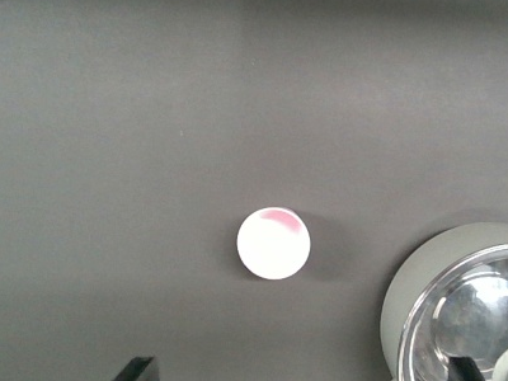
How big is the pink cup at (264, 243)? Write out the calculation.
Real size ≈ 8.0 cm
Edge pixels: (236, 243), (310, 243)
Size in pixels = 310 − 236 = 74 px
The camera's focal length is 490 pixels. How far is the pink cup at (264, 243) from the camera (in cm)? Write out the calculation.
Depth = focal length × real size / size in pixels = 490 × 8.0 / 74 = 53.0 cm
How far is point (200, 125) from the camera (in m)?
0.587
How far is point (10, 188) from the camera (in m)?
0.585
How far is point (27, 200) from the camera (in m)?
0.587
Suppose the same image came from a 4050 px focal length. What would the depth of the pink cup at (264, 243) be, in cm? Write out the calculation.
Depth = focal length × real size / size in pixels = 4050 × 8.0 / 74 = 437.8 cm
